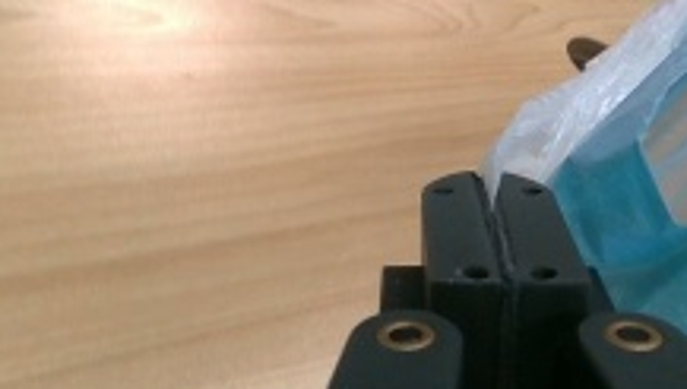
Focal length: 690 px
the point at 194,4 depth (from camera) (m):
0.344
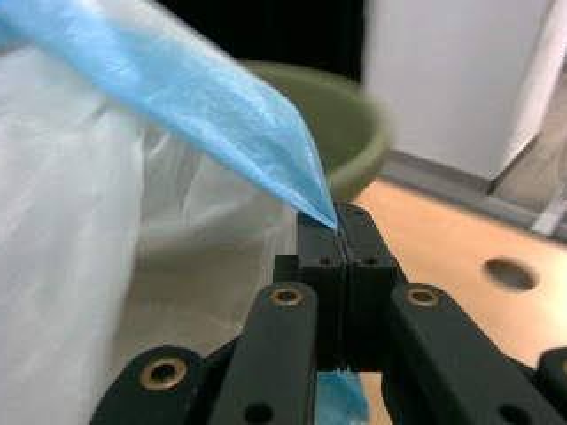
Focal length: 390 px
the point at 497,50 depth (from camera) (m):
1.471
